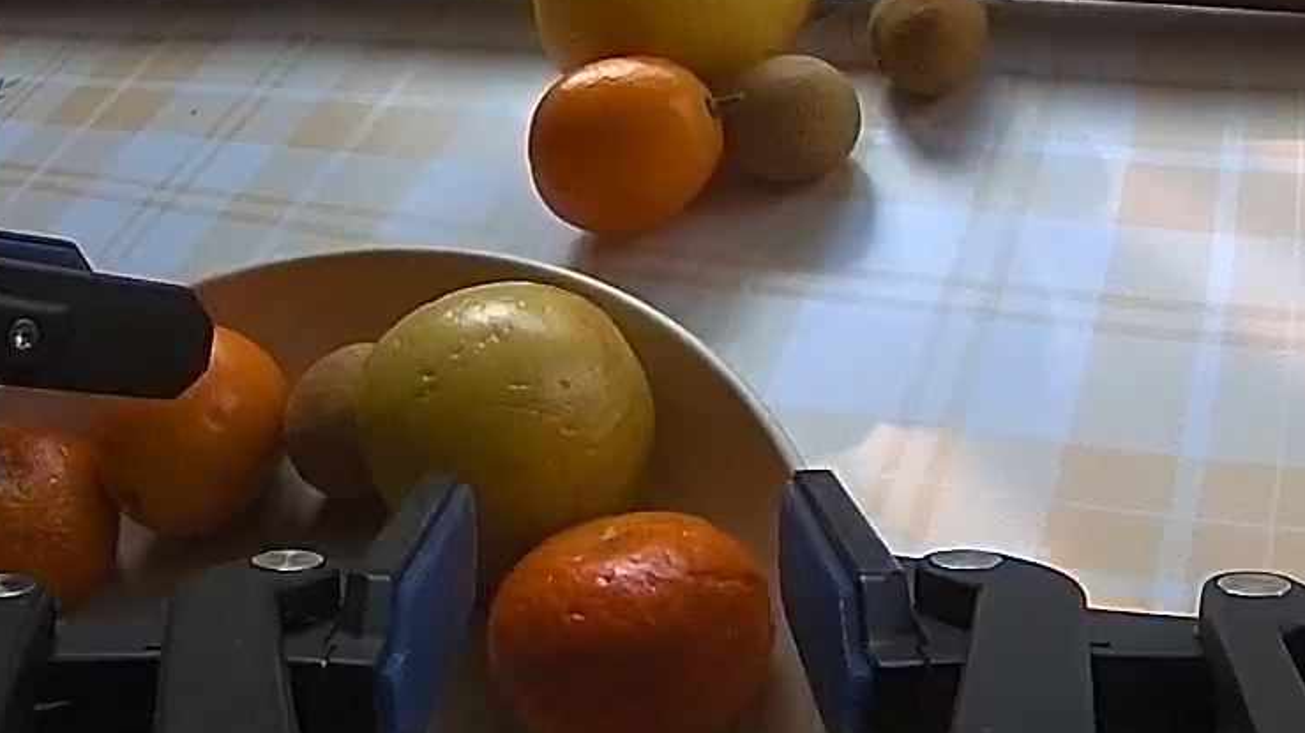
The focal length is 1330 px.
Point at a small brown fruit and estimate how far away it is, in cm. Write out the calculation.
Pixel: (327, 417)
Endpoints: (328, 355), (328, 495)
Apparent span = 495 − 355 = 140 px
Physical span ≈ 2.5 cm
Distance from the camera = focal length × physical span ÷ apparent span = 1330 × 2.5 ÷ 140 = 23.8 cm
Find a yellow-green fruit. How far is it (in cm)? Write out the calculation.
Pixel: (509, 408)
Endpoints: (374, 483), (633, 353)
Apparent span = √((633 − 374)² + (483 − 353)²) = 290 px
Physical span ≈ 4.5 cm
Distance from the camera = focal length × physical span ÷ apparent span = 1330 × 4.5 ÷ 290 = 20.6 cm
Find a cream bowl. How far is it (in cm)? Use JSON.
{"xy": [739, 426], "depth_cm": 19.9}
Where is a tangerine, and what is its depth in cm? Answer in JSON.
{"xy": [633, 638], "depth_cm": 13.7}
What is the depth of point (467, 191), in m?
0.310
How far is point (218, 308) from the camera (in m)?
0.256
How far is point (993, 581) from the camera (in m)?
0.094
